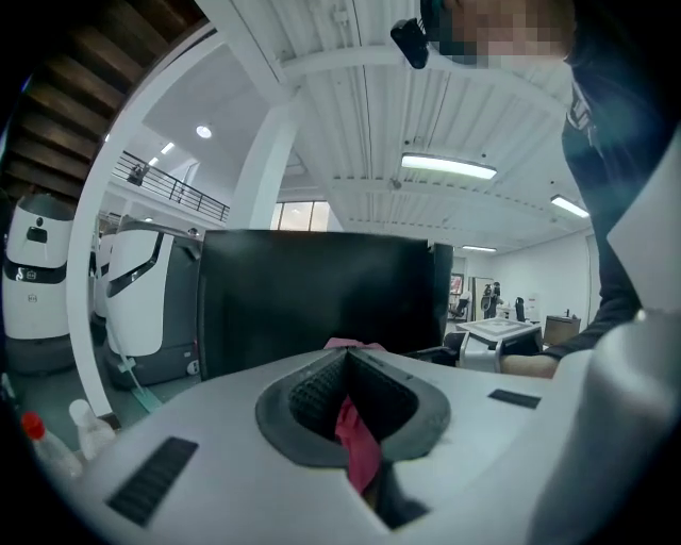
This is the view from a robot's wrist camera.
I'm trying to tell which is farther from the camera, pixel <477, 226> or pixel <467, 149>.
Pixel <477, 226>.
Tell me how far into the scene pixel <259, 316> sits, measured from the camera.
0.20 m.
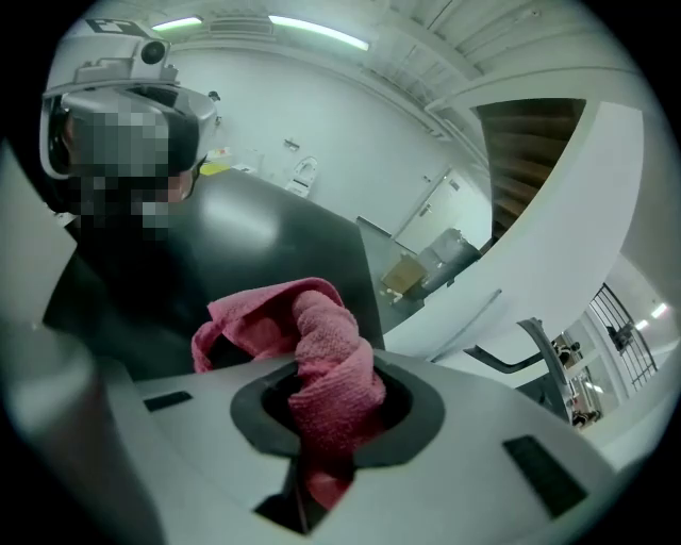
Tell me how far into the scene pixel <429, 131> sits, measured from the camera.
2.15 m.
